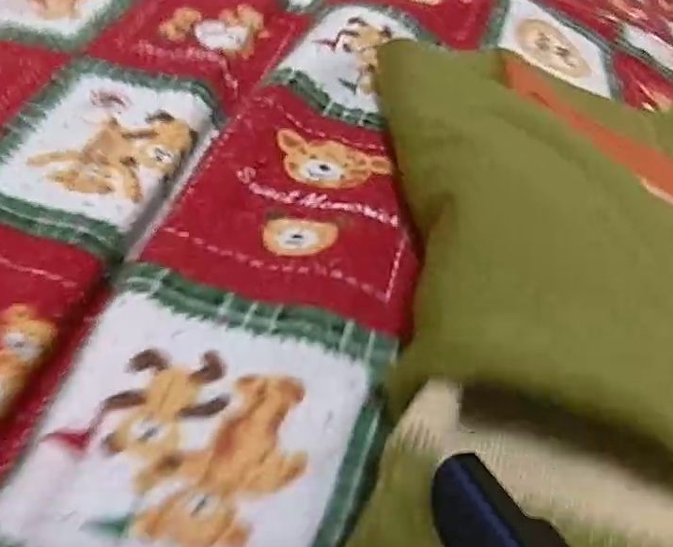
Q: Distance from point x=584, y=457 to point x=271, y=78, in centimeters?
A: 17.5
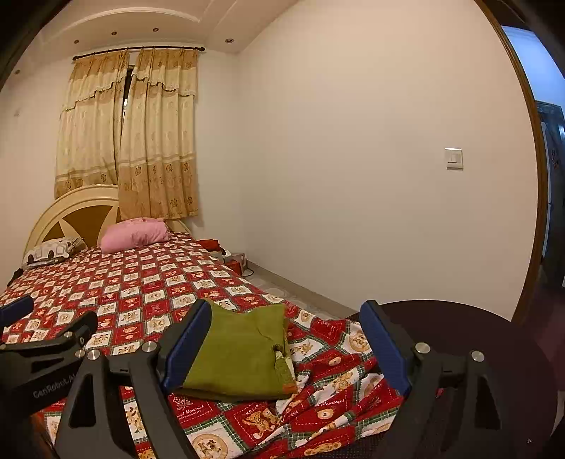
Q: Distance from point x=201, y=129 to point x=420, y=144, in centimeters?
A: 197.5
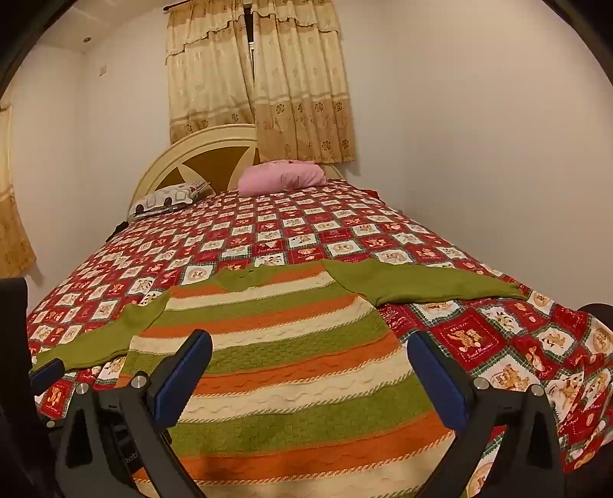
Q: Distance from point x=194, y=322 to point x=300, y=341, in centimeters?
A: 19.7
